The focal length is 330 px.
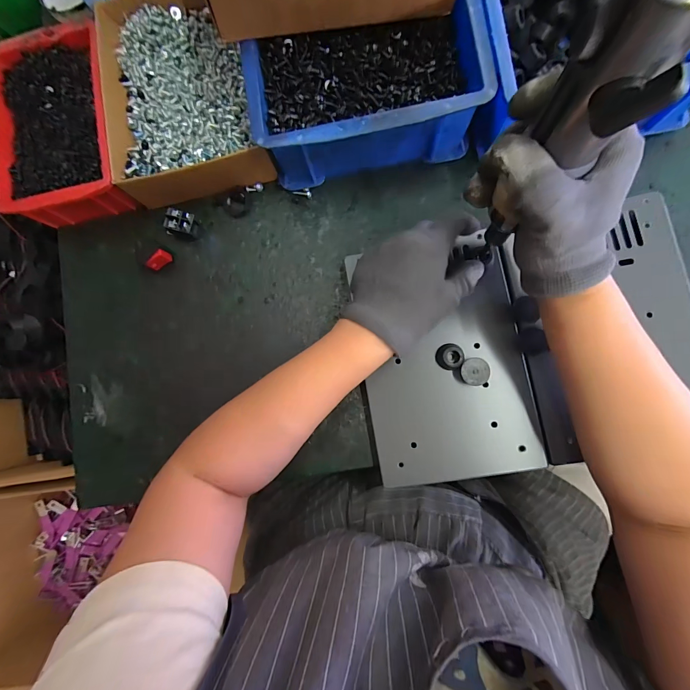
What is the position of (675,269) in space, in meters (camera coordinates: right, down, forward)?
(0.297, -0.069, 0.305)

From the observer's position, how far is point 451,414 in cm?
31.7

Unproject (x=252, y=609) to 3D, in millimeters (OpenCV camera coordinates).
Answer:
(-59, 168, 213)

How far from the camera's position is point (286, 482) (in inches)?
18.50

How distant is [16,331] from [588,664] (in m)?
0.740

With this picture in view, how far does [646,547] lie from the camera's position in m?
0.239

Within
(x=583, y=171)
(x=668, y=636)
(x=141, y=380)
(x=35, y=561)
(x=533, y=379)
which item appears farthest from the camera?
(x=35, y=561)

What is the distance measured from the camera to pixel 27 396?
1.672 ft

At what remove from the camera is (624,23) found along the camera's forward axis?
121 mm

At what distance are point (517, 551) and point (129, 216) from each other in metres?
0.559

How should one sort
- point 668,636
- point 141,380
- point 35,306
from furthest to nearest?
point 35,306
point 141,380
point 668,636

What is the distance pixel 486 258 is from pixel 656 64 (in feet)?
0.621

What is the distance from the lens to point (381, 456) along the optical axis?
318 millimetres

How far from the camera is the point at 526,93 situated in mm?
184

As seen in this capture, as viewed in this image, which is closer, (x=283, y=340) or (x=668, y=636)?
(x=668, y=636)

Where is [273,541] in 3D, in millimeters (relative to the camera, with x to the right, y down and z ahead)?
(-88, 236, 404)

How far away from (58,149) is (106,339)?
0.206 m

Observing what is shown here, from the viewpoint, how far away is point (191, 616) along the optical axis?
0.585 feet

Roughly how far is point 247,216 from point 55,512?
720 millimetres

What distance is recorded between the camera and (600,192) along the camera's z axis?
18.6 centimetres

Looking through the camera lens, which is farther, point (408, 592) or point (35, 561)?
point (35, 561)

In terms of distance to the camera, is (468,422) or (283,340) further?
(283,340)

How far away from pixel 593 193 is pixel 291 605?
11.73 inches
